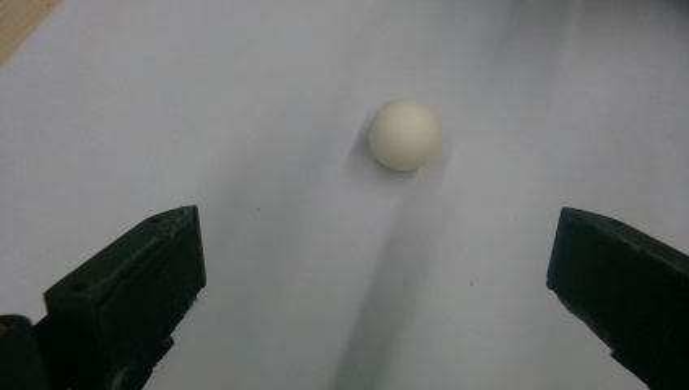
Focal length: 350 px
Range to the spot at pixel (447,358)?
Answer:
176 mm
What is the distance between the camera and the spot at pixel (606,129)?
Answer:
218 mm
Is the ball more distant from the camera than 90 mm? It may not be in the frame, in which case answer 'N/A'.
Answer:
Yes
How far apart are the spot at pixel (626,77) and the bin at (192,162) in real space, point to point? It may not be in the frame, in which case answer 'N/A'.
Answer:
N/A
